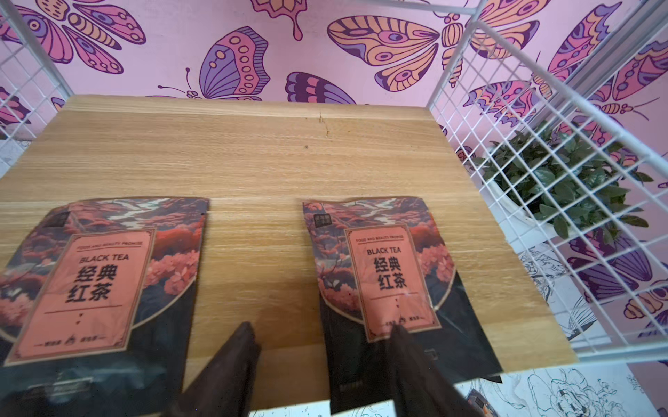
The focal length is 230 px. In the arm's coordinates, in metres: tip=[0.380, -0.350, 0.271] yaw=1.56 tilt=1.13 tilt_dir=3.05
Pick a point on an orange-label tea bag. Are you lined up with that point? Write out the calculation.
Orange-label tea bag: at (82, 316)
Spot straight below the gripper: (322, 338)
Offset right in the image ~ -0.095 m
Offset up in the image ~ 0.005 m
Image right, in the arm's axes = (cos(yaw), sin(yaw)) = (cos(1.56), sin(1.56)) = (0.011, 1.000)
Image up, in the arm's axes = (-sin(yaw), cos(yaw)) = (-1.000, 0.011)
Move = offset right * image right + offset up * image up = -0.095 * (0.011, 1.000) + 0.005 * (-1.000, 0.011) = (-0.006, -0.095) m
Target = tip + move = (0.380, -0.350) + (-0.006, -0.095) = (0.374, -0.445) m
Length of the move = sqrt((-0.006)**2 + (-0.095)**2) = 0.095 m
Lined up (within 0.02 m)? 0.095 >= 0.02, so no
